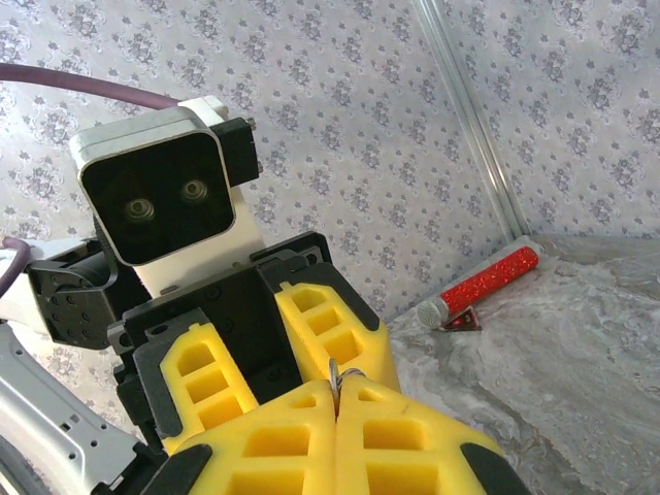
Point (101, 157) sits 11.9 cm from the camera.
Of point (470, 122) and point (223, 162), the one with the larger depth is point (470, 122).
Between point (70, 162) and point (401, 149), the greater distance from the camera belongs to point (401, 149).
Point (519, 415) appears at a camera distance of 41.8 cm.
